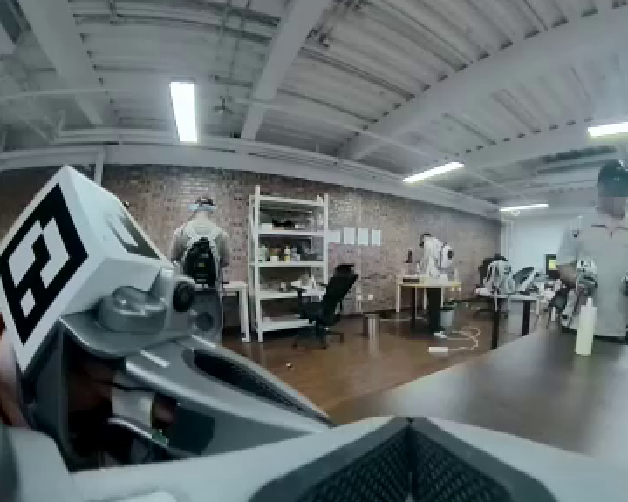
Question: Camera-to-point (320,283) range?
Answer: 414 cm

Question: how much farther is point (421,387) compared to point (597,422)
Answer: 33 cm

Question: In this picture, how far from the camera is point (328,128)?
Answer: 393 cm

Question: For this photo, is point (344,98) or point (306,131) closer to the camera?
Answer: point (344,98)

Question: Estimate the true distance between point (344,98) and point (320,283).
Answer: 257 cm

